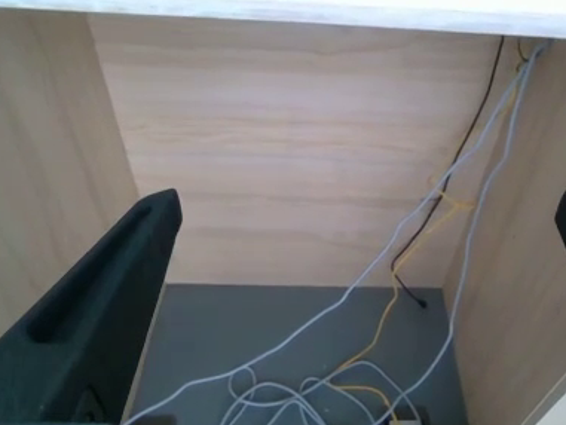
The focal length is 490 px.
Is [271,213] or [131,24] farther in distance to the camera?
[271,213]

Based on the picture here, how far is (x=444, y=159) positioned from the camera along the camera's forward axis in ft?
3.266

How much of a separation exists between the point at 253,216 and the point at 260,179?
0.374 feet

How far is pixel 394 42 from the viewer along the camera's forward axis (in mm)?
835

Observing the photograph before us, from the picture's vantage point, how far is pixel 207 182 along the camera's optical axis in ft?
3.560

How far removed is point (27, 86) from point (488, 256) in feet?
2.768

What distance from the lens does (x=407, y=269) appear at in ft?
4.069

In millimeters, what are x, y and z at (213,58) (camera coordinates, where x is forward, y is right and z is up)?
(885, -116, 264)

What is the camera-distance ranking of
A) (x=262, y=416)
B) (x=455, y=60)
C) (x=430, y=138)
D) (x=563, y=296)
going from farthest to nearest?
(x=262, y=416) > (x=430, y=138) > (x=455, y=60) > (x=563, y=296)

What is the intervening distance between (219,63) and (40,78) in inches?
11.25

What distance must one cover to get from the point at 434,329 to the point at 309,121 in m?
0.624

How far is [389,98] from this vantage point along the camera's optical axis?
91.1 centimetres

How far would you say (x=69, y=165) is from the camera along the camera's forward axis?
0.794m

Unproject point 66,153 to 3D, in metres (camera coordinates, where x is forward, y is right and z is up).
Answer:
(0.784, -0.318, 0.086)

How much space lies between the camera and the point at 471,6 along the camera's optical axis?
0.278 meters

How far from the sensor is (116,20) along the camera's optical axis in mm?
851

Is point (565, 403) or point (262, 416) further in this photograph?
point (262, 416)

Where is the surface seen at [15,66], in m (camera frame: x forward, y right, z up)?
(0.661, -0.326, 0.180)

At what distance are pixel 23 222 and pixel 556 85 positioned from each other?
2.576ft

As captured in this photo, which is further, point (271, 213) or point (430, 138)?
point (271, 213)

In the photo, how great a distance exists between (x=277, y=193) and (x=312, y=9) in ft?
2.688

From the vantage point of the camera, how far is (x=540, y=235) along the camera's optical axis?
78.0 cm

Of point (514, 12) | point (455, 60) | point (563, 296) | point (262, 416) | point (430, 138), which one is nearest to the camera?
point (514, 12)
